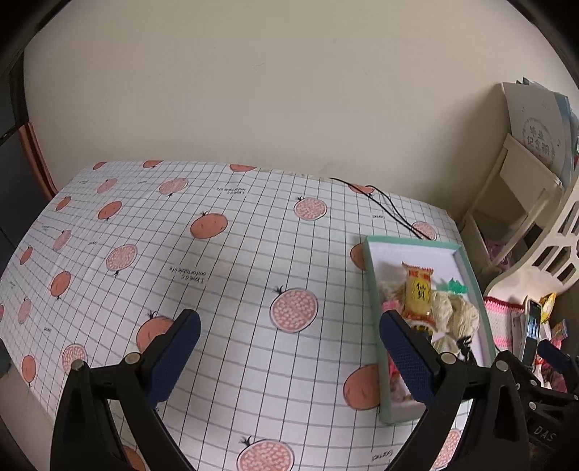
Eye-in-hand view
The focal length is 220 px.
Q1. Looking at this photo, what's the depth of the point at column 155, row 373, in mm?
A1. 60

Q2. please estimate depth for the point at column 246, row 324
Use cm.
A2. 27

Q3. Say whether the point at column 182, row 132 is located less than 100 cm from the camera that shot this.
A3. yes

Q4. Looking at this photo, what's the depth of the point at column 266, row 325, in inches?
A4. 11

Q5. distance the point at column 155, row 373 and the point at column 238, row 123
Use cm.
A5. 53

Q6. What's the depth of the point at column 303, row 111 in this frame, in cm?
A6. 42

